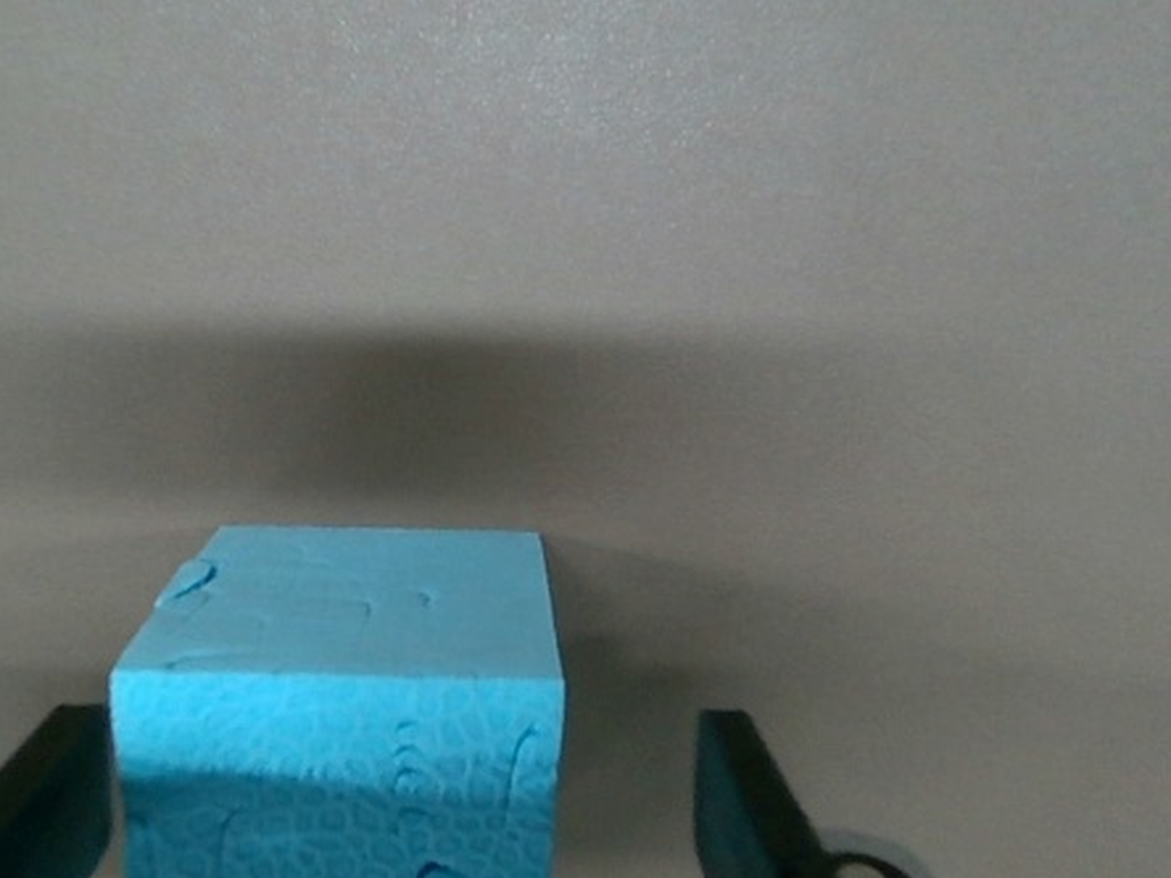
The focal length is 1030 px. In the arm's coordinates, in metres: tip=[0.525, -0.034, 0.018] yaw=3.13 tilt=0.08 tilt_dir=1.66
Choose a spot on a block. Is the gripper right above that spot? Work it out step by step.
Block: at (344, 734)
Going straight down, the gripper lands at: (405, 735)
Offset right in the picture: about -0.005 m
Offset up in the picture: about 0.018 m
Picture right, in the arm's axes = (cos(yaw), sin(yaw)) = (cos(3.13), sin(3.13)) = (-1.000, 0.012)
Picture up, in the arm's axes = (-sin(yaw), cos(yaw)) = (-0.012, -1.000)
Move = offset right * picture right + offset up * picture up = -0.005 * (-1.000, 0.012) + 0.018 * (-0.012, -1.000) = (0.005, -0.018) m
New position = tip + move = (0.525, -0.034) + (0.005, -0.018) = (0.530, -0.052) m
Length of the move = sqrt(0.005^2 + (-0.018)^2) = 0.019 m
Lined up (within 0.02 m)? 0.019 < 0.02, so yes
